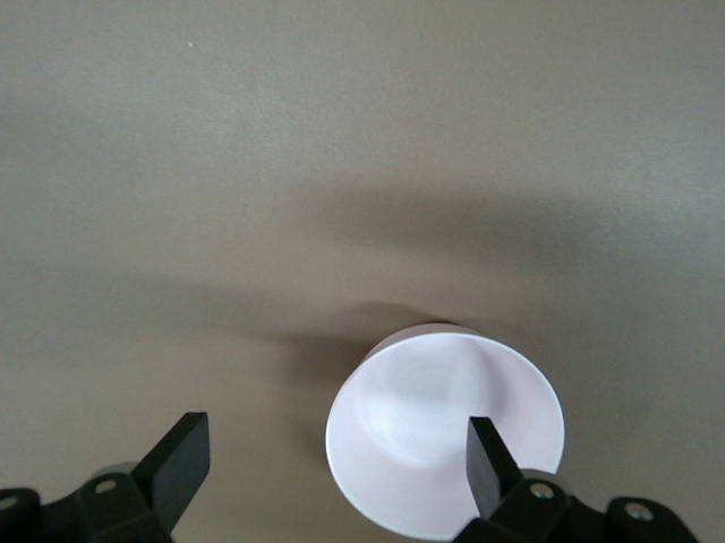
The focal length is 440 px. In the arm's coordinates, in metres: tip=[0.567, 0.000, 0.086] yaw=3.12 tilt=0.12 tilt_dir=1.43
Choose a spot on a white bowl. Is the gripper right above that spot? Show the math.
White bowl: pixel (401, 412)
Where the gripper would land: (350, 349)
Error right in the image ≈ 0.030 m
Error up in the image ≈ -0.039 m
Image right, in the arm's axes = (cos(yaw), sin(yaw)) = (cos(3.12), sin(3.12)) = (-1.000, 0.022)
Image up, in the arm's axes = (-sin(yaw), cos(yaw)) = (-0.022, -1.000)
Move = error right × image right + error up × image up = 0.030 × (-1.000, 0.022) + (-0.039) × (-0.022, -1.000) = (-0.029, 0.040) m
New position = tip + move = (0.567, 0.000) + (-0.029, 0.040) = (0.538, 0.040) m
Distance to move = √((-0.029)² + 0.040²) = 0.049 m
Lined up (within 0.02 m)? 0.049 ≥ 0.02, so no
